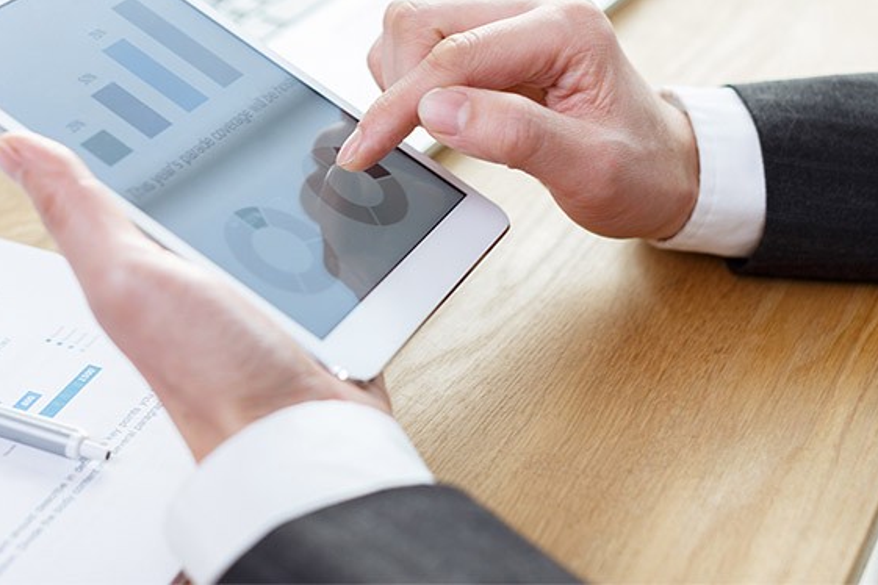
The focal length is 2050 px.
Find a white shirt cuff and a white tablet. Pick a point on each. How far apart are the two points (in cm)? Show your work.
White shirt cuff: pixel (723, 175), depth ≈ 79.5 cm
White tablet: pixel (199, 138), depth ≈ 74.1 cm
Gap across the image ≈ 20.1 cm
Depth gap = 79.5 - 74.1 = 5.4 cm
Distance = √(gap across the image² + depth gap²) = √(20.1² + 5.4²) = 20.8 cm
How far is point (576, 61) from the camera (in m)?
0.769
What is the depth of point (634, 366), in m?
0.753
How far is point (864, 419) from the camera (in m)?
0.732
